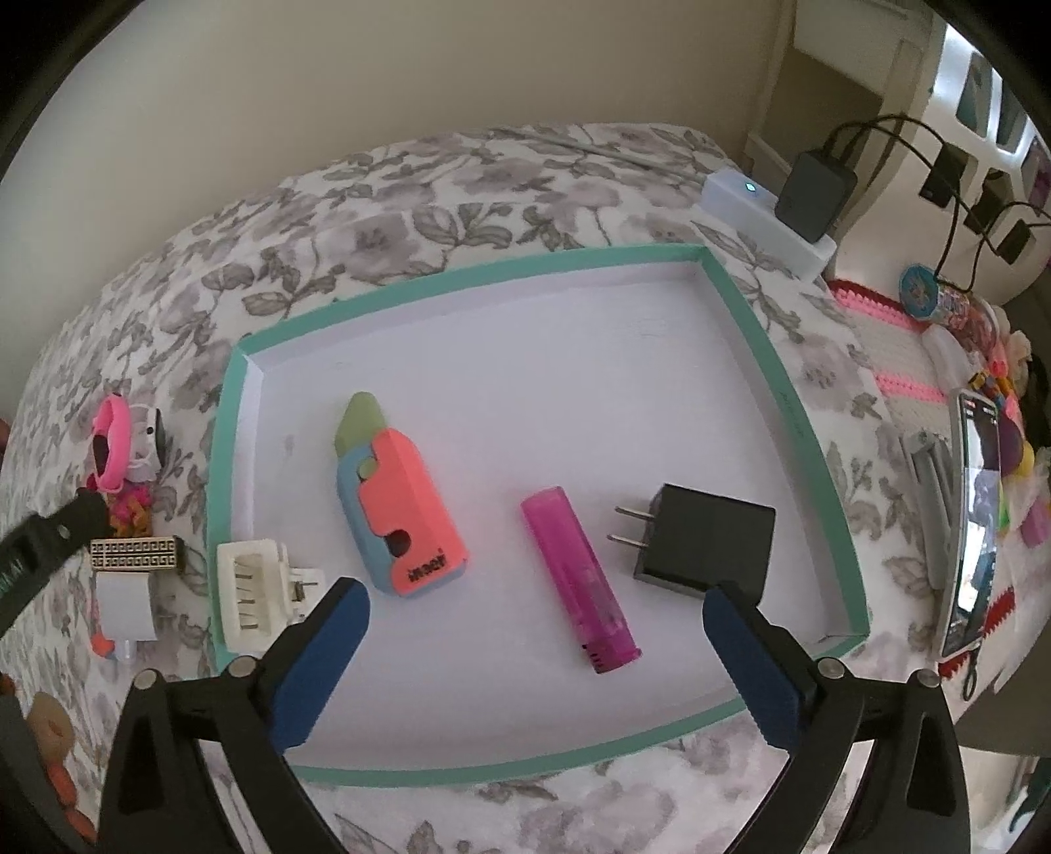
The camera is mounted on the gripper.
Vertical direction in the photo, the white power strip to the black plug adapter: down.
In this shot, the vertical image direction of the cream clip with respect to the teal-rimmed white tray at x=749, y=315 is down.
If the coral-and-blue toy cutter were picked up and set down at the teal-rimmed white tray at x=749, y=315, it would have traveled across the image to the right.
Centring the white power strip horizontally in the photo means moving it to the left.
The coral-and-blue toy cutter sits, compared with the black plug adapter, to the left in the photo.
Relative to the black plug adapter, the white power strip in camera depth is farther.
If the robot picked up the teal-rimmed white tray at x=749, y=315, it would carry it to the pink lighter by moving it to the left in the frame.
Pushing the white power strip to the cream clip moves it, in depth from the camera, closer
